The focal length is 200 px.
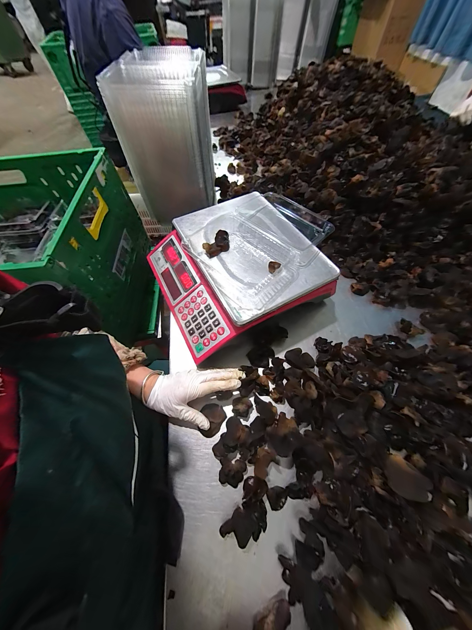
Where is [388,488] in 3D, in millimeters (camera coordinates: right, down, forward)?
(209, 236, 279)

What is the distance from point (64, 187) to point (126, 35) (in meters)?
0.607

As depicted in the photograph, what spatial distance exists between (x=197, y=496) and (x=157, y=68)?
774mm

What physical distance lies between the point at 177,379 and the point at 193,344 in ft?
0.219

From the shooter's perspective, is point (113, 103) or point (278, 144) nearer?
point (113, 103)

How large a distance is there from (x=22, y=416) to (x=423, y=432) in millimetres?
491

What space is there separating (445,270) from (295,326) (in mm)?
368

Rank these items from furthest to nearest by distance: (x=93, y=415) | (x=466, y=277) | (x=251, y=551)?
(x=466, y=277), (x=251, y=551), (x=93, y=415)

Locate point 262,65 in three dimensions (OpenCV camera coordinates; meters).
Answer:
(0.145, -1.340, 1.100)

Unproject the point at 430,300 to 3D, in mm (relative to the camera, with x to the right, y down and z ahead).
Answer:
(423, -31, 444)

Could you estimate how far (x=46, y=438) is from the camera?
6.30 inches

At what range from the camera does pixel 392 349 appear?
0.375 metres

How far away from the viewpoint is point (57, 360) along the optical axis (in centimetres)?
19.8

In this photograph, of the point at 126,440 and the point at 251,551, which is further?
the point at 251,551

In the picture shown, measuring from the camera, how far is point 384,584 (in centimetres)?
22.9

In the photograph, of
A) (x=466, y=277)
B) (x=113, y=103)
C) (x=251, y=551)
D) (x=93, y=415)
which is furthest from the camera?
(x=466, y=277)

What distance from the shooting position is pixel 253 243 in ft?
1.346

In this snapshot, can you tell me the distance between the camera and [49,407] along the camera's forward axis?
0.565 ft

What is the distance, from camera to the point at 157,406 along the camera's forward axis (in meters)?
0.327

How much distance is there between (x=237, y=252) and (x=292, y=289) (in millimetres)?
131

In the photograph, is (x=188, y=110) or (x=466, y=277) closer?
(x=188, y=110)

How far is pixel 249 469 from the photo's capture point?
1.037ft

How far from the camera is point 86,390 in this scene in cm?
20.4
